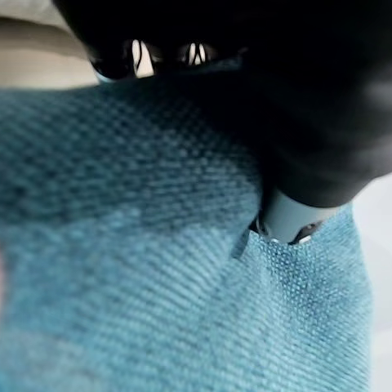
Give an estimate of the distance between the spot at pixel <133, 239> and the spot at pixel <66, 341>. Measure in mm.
26 mm

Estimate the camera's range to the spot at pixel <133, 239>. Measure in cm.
6.3 cm

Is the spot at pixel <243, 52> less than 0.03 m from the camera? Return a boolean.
false

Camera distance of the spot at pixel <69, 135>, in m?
0.061 m

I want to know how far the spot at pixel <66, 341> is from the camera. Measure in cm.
5.6 cm

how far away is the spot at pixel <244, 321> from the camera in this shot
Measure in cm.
9.1 cm

